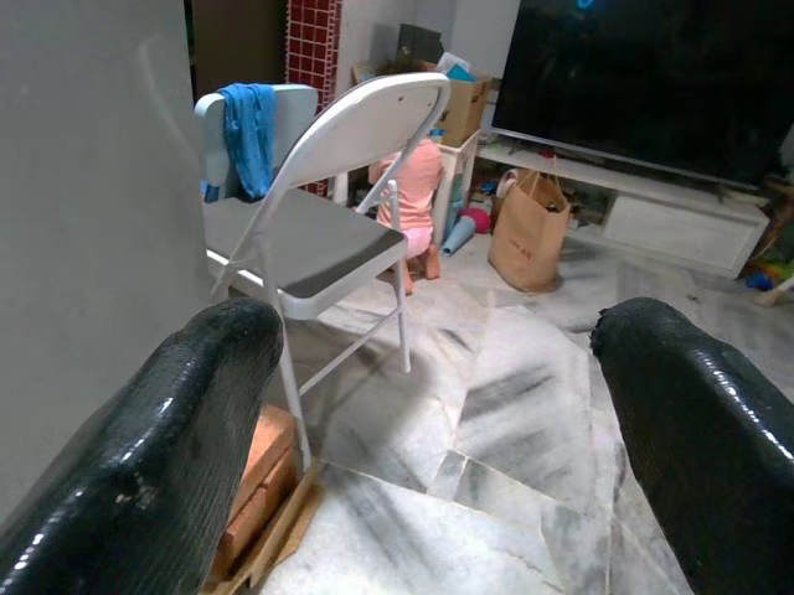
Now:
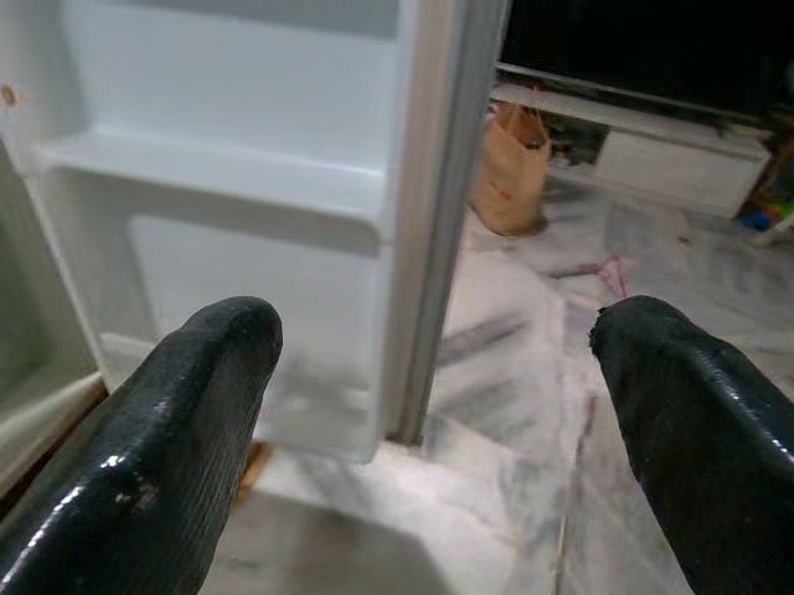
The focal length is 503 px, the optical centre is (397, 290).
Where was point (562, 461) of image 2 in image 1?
[601, 510]
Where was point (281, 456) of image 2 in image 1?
[332, 500]
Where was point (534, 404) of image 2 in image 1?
[568, 454]
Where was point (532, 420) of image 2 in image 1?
[568, 469]
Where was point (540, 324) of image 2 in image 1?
[566, 376]
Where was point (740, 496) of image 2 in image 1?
on the gripper
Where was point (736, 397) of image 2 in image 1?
on the gripper
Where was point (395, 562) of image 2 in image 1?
out of view
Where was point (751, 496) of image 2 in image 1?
on the gripper
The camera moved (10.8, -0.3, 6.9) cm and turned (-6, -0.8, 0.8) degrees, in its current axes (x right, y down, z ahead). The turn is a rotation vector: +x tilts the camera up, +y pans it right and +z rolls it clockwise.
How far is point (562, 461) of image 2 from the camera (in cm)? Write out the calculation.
Same point in image 1: (601, 510)
Lens distortion: small
Without the rotation = (601, 510) rotated by (6, 0.8, -0.8) degrees = (604, 448)
Shift in x = 604 − 562 = 42 px
Pixels from centre = 604 − 397 = 207 px
Depth = (focal length × move right − pixels from centre × move ahead) ÷ shift = (503 × 10.8 − 207 × 6.9) ÷ 42 = (5432.4 − 1428.3) ÷ 42 = 4004.1 ÷ 42 = 95.3 cm
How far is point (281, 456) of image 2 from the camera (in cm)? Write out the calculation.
Same point in image 1: (332, 500)
Lens distortion: small
Without the rotation = (332, 500) rotated by (6, 0.8, -0.8) degrees = (344, 441)
Shift in x = 344 − 281 = 63 px
Pixels from centre = 344 − 397 = -53 px
Depth = (focal length × move right − pixels from centre × move ahead) ÷ shift = (503 × 10.8 − (-53) × 6.9) ÷ 63 = (5432.4 − (-365.7)) ÷ 63 = 5798.1 ÷ 63 = 92.0 cm
